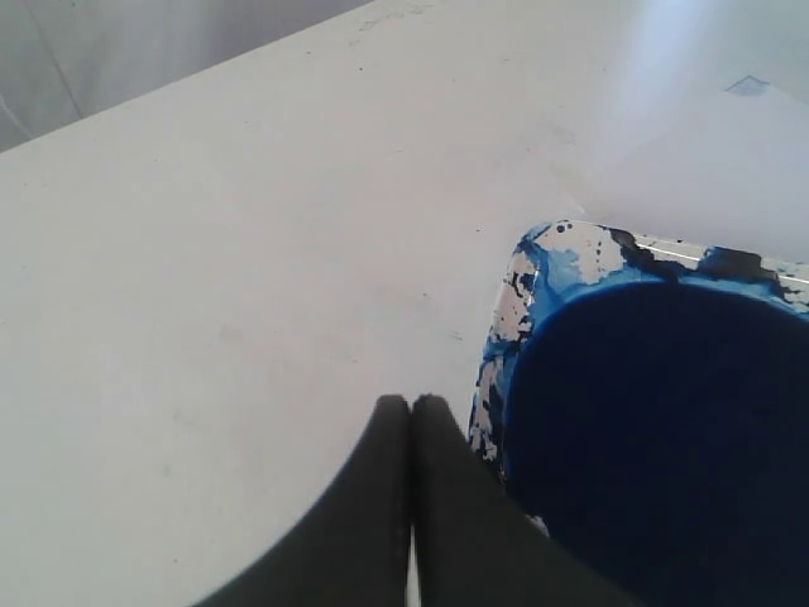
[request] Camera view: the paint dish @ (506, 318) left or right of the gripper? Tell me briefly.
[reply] Relative to the end effector, the paint dish @ (506, 318) falls on the right.
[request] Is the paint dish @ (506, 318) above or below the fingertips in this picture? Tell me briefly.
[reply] In the picture, the paint dish @ (506, 318) is above the fingertips.
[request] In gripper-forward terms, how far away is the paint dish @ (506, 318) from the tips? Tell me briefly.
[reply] Looking down the gripper's axis, the fingertips are behind the paint dish @ (506, 318) by 17.9 centimeters.
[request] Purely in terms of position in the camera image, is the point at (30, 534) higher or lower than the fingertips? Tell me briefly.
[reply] The point at (30, 534) is lower in the camera image.
